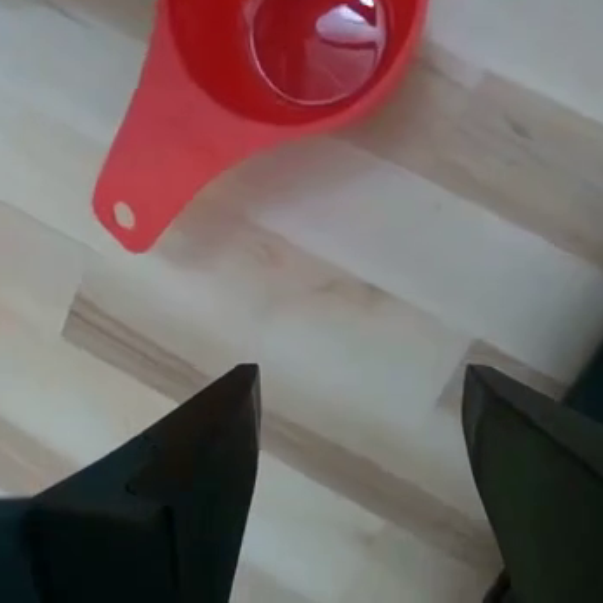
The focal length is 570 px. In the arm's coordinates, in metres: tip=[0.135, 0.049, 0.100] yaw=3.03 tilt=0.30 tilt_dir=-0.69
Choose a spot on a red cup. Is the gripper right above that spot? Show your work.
Red cup: at (278, 56)
Spot straight below the gripper: (414, 289)
Error right in the image: about -0.052 m
Error up in the image: about 0.086 m
Image right, in the arm's axes = (cos(yaw), sin(yaw)) = (cos(3.03), sin(3.03)) = (-0.994, 0.111)
Image up, in the arm's axes = (-sin(yaw), cos(yaw)) = (-0.111, -0.994)
Move = error right * image right + error up * image up = -0.052 * (-0.994, 0.111) + 0.086 * (-0.111, -0.994) = (0.042, -0.091) m
Target = tip + move = (0.135, 0.049) + (0.042, -0.091) = (0.177, -0.042) m
Distance to move = sqrt(0.042^2 + (-0.091)^2) = 0.100 m
Lined up (within 0.02 m)? 0.100 >= 0.02, so no
